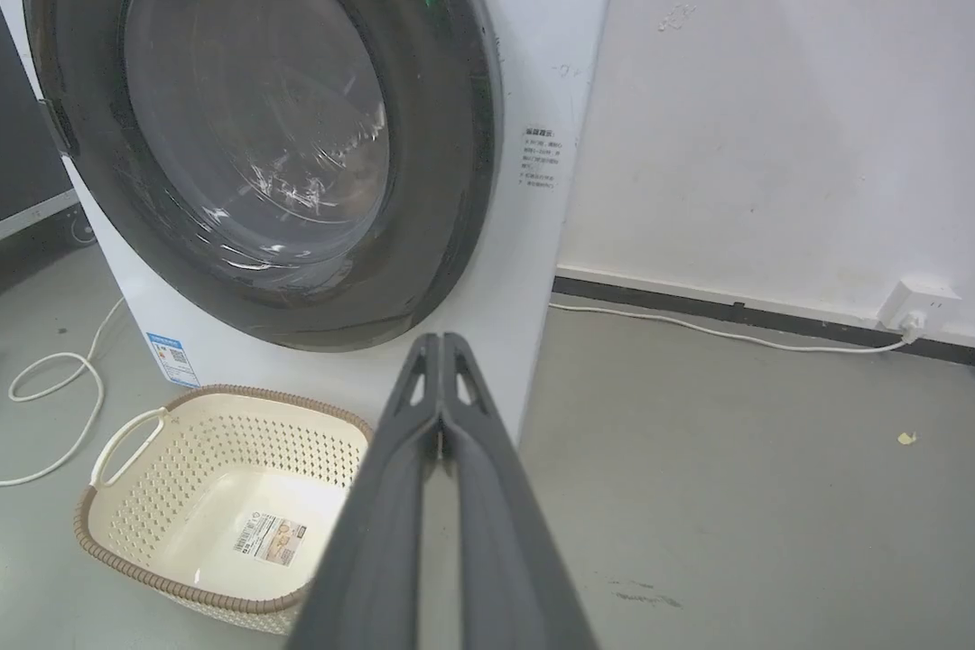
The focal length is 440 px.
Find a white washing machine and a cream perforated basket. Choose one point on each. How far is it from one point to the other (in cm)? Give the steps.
White washing machine: at (317, 145), depth ≈ 45.9 cm
Cream perforated basket: at (208, 517), depth ≈ 59.4 cm
Difference across the image ≈ 48.7 cm
Depth difference = 59.4 - 45.9 = 13.5 cm
Straight-line distance = √(difference across the image² + depth difference²) = √(48.7² + 13.5²) = 50.5 cm
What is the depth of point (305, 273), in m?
0.474
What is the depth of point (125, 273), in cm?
61.8
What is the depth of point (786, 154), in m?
0.729
